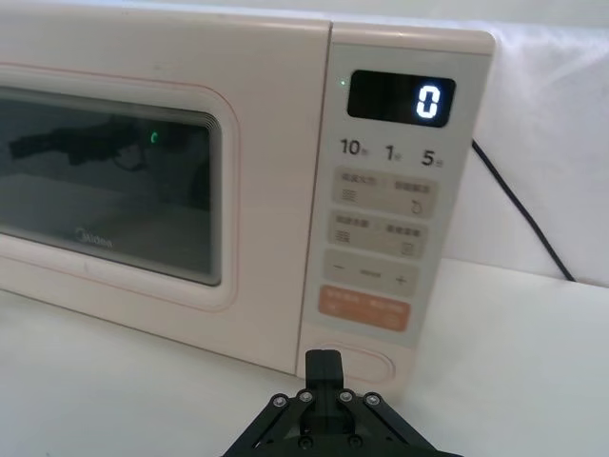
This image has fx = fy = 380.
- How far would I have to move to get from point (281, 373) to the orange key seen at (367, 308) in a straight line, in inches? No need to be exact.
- The real-world distance between point (281, 373) and the orange key seen at (367, 308) is approximately 4 in.
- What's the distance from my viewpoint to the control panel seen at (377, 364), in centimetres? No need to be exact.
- The distance from the camera to the control panel seen at (377, 364) is 28 cm.
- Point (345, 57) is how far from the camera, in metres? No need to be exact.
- From the lens, point (345, 57) is about 0.20 m away.
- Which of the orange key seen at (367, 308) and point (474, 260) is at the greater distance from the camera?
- Ranking the orange key seen at (367, 308) and point (474, 260) by depth, the farther comes out as point (474, 260).
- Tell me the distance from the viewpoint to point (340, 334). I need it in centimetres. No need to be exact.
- Looking through the camera, point (340, 334) is about 28 cm away.
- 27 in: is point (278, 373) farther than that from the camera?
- nope
